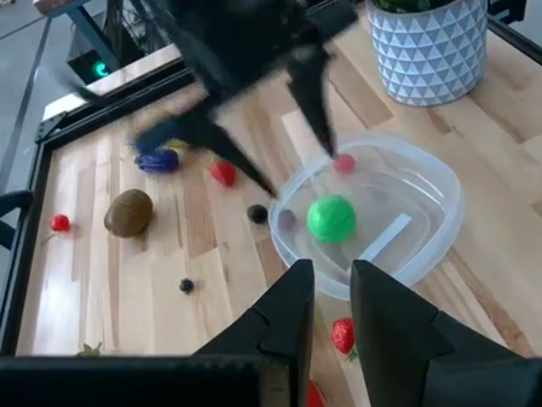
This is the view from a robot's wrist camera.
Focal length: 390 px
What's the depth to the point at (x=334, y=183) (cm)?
46.0 cm
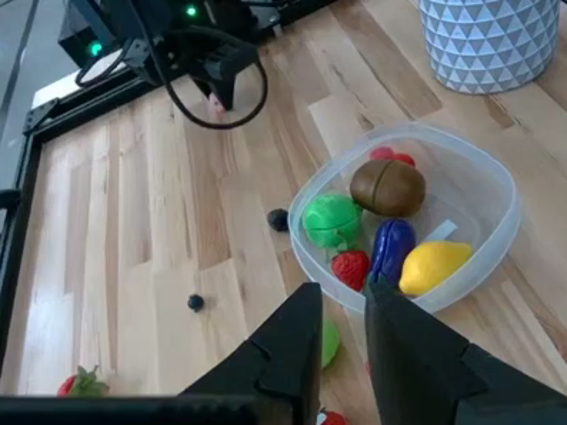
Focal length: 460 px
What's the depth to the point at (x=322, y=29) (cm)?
65.9 cm
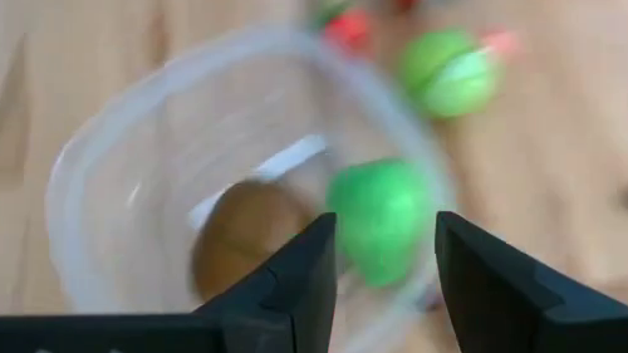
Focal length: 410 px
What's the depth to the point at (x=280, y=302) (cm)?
6.2 cm
